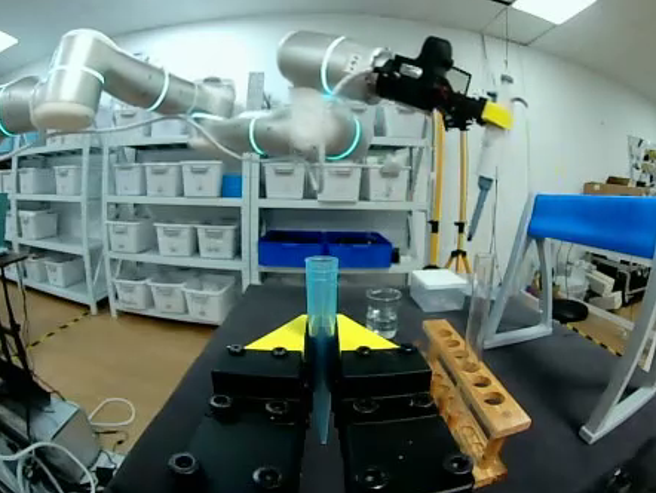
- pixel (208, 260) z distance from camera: 2.02 meters
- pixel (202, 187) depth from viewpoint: 1.90 meters
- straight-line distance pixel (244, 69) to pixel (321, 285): 2.72 meters
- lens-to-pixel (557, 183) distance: 2.51 meters
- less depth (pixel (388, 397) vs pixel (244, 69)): pixel (388, 397)
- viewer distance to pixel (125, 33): 2.11 meters
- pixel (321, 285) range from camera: 0.11 meters
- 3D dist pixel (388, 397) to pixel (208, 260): 2.11 meters
